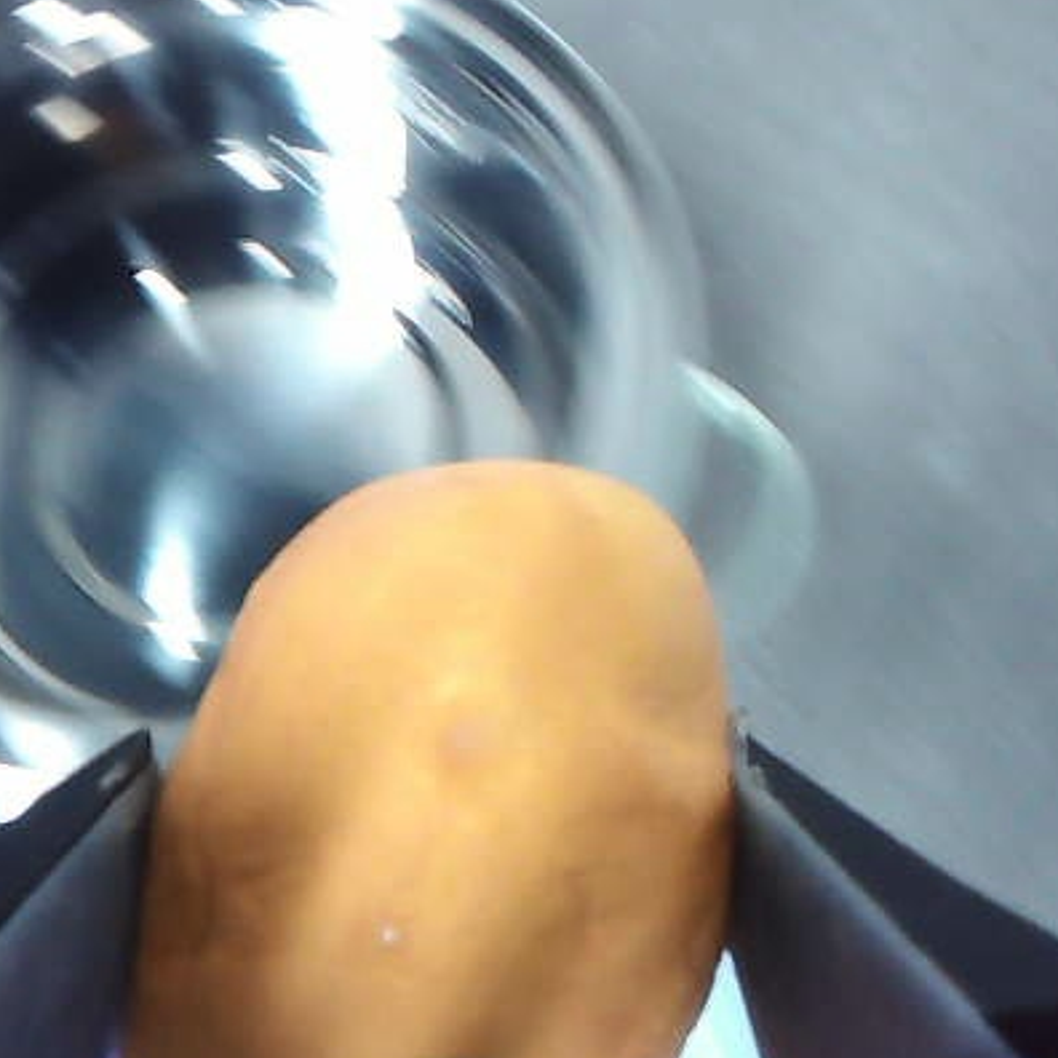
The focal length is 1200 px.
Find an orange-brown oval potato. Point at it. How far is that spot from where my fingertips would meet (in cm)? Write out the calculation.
Where the fingertips would meet: pixel (434, 763), depth: about 13.4 cm
Orange-brown oval potato: pixel (442, 834), depth: about 9.5 cm
Ahead = object depth - fingertip depth = 9.5 - 13.4 = -3.9 cm
Right of the fingertips: about 0.1 cm
Down from the fingertips: about -0.2 cm
Distance = sqrt(ahead^2 + right^2 + down^2) = sqrt((-3.9)^2 + 0.1^2 + (-0.2)^2) = 3.9 cm
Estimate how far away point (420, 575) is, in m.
0.109
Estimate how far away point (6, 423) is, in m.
0.364
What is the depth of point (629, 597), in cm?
11.3
